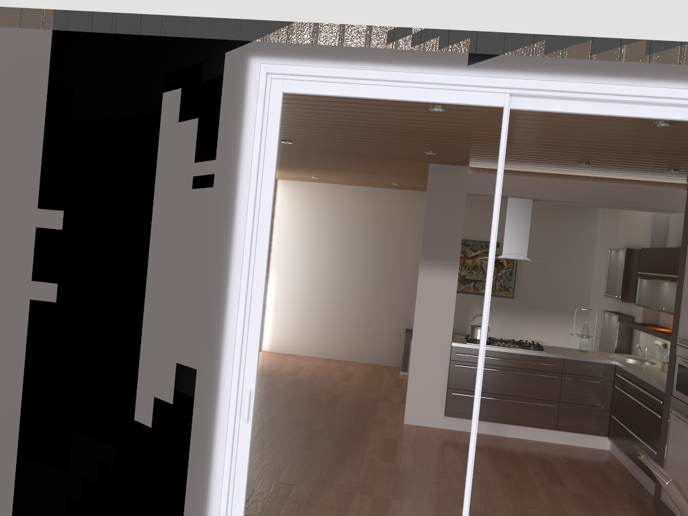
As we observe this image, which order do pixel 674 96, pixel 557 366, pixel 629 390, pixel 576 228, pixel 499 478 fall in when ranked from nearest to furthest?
pixel 674 96
pixel 499 478
pixel 629 390
pixel 557 366
pixel 576 228

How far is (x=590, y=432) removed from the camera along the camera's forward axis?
5.87 metres

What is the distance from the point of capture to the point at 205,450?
285 centimetres

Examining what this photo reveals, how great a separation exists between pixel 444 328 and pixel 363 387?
1.91m

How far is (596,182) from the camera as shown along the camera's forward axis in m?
5.94

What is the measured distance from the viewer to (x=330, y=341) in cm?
923

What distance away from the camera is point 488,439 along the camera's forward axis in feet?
19.4

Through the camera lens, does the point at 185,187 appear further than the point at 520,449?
No

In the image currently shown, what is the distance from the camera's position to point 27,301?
116 inches

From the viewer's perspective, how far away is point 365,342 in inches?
361

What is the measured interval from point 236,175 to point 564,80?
1.54 meters

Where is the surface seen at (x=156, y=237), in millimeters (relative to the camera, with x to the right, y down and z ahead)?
(-899, -98, 2863)

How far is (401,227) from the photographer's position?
9.08 metres

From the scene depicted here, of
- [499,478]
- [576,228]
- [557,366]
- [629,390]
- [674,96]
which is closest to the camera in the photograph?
[674,96]

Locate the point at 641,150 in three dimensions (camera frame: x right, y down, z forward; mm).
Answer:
(2231, -802, 4460)

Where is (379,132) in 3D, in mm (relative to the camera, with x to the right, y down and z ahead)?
(284, -994, 4700)

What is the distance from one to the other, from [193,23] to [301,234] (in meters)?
6.48

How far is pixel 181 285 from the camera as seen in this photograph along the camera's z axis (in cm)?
285

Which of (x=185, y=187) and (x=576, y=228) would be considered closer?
(x=185, y=187)

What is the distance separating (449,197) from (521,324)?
11.8ft

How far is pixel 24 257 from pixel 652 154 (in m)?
4.34

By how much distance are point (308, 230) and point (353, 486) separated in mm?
5304

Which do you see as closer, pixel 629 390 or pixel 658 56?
pixel 658 56
